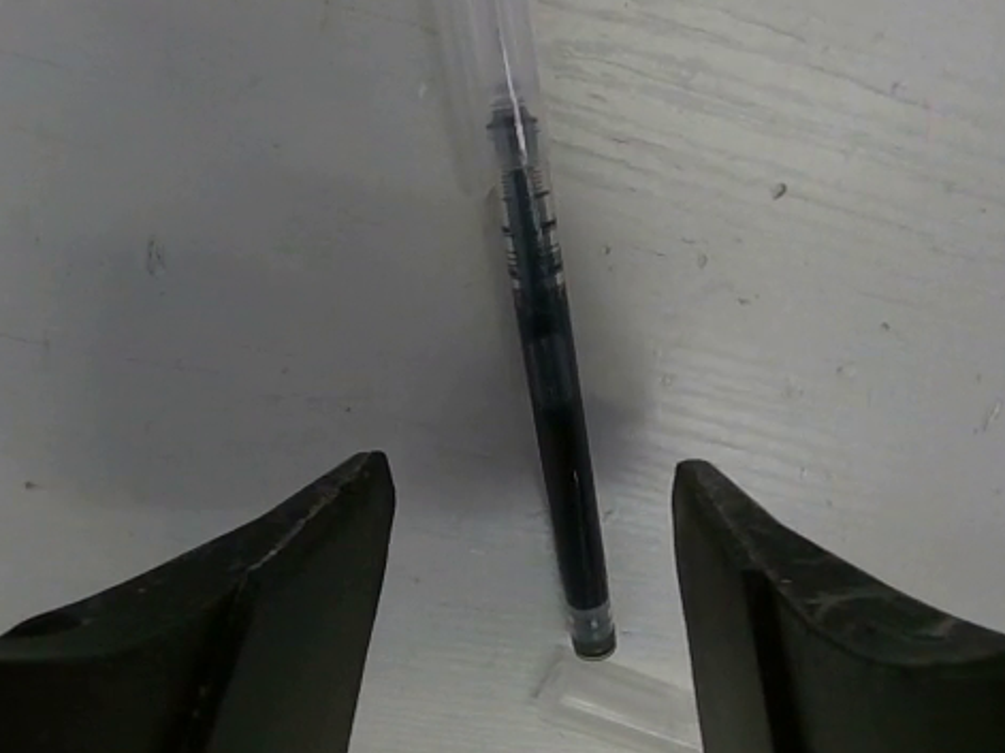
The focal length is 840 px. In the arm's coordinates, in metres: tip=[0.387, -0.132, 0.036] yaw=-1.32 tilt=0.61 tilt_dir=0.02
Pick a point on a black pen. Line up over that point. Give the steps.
Black pen: at (543, 331)
Spot straight below the gripper: (520, 442)
Error right in the image: about 0.004 m
Error up in the image: about 0.024 m
Image right, in the arm's axes = (cos(yaw), sin(yaw)) = (cos(-1.32), sin(-1.32)) = (0.248, -0.969)
Image up, in the arm's axes = (-sin(yaw), cos(yaw)) = (0.969, 0.248)
Move = error right * image right + error up * image up = 0.004 * (0.248, -0.969) + 0.024 * (0.969, 0.248) = (0.024, 0.002) m
New position = tip + move = (0.387, -0.132) + (0.024, 0.002) = (0.411, -0.130) m
Length of the move = sqrt(0.024^2 + 0.002^2) = 0.024 m
Already lined up (within 0.02 m)? 0.024 >= 0.02, so no
